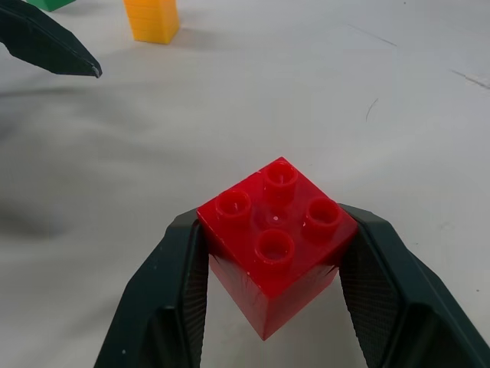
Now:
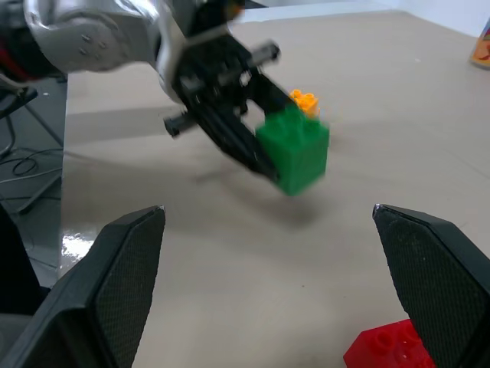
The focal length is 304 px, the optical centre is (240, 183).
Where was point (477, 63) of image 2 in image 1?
out of view
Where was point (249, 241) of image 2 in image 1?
[87, 200]
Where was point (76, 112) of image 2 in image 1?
out of view
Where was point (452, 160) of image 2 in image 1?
[334, 33]
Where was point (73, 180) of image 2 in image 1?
out of view
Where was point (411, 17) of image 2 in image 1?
out of view
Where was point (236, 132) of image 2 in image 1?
out of view
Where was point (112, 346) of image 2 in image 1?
on the gripper
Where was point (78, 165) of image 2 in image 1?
out of view
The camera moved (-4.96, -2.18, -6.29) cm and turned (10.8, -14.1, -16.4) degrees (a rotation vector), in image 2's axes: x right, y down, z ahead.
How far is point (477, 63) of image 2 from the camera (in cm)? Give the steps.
Match in image 1: out of view, so can't triangulate
Depth by eye ≈ 52.2 cm
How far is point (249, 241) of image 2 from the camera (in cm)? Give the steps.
Match in image 1: (87, 200)
Lens distortion: small
With the camera's turn undone = (87, 200) rotated by (-10.8, 14.1, 16.4) degrees = (163, 223)
Shift in x = 163 - 249 = -86 px
Pixels from centre = 163 - 240 = -77 px
Depth = (focal length * move right - pixels from centre * move ahead) / shift = (304 * (-4.96) - (-77) * (-6.29)) / (-86) = (-1507.84 - 484.33) / (-86) = -1992.17 / (-86) = 23.2 cm
